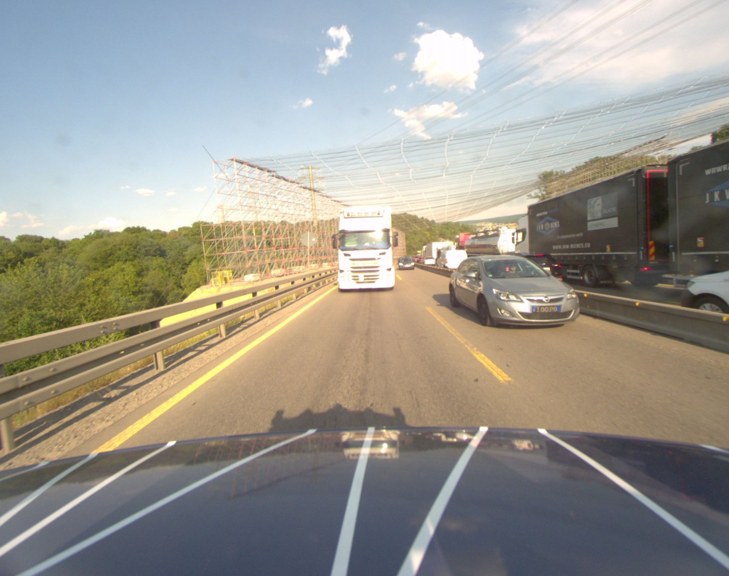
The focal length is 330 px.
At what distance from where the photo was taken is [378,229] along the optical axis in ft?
45.8

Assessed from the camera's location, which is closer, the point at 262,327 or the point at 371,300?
the point at 262,327

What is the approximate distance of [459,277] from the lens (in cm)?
874

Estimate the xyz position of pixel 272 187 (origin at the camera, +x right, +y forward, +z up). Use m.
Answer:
(-14.52, 52.01, 15.97)

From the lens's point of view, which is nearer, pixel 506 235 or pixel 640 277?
pixel 640 277

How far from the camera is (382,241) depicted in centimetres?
1708

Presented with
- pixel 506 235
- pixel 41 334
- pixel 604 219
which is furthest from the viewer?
pixel 41 334

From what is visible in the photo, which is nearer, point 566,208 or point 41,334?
point 566,208

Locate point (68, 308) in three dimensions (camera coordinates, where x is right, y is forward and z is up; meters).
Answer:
(-29.88, 34.56, -2.01)

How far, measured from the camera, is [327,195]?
7395 centimetres

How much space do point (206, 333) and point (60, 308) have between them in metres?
38.5

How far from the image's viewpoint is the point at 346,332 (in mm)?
7549

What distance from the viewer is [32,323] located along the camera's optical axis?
102 ft

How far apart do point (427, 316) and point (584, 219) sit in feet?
28.8

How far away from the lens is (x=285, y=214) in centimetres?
5493

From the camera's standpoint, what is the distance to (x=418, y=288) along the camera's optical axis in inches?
647

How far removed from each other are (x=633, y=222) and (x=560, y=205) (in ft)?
13.6

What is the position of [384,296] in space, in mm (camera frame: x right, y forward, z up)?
(819, 13498, -335)

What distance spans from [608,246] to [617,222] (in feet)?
2.96

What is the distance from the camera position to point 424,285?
17.6 metres

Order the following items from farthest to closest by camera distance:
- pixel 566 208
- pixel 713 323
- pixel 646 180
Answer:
pixel 566 208 → pixel 646 180 → pixel 713 323

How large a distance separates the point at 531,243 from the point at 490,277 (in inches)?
379

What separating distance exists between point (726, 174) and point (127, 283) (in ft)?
294
